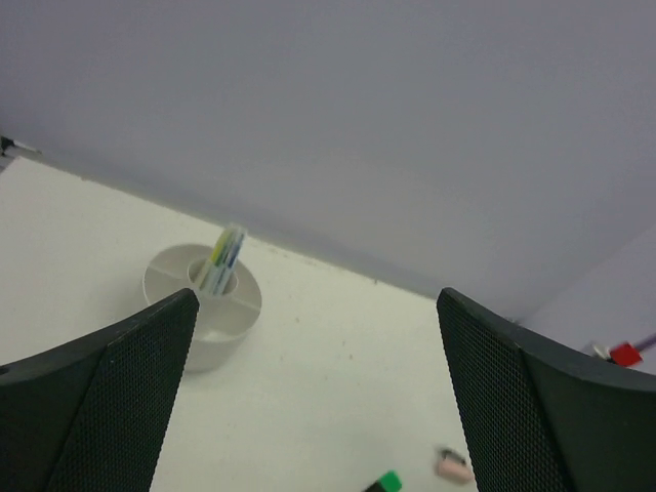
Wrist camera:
**The spot at 488,442 or the spot at 464,284: which one is nearer the camera?**
the spot at 488,442

**Between the spot at 311,437 and the spot at 581,262, what's closest to the camera?**
the spot at 311,437

**What's the depth to the spot at 333,133 (cm)?**
66 cm

**the depth at the spot at 550,304 (cm)?**
100 cm

**Measure how far the spot at 581,262 and the spot at 550,304 are from each other. Use cm.**
13 cm

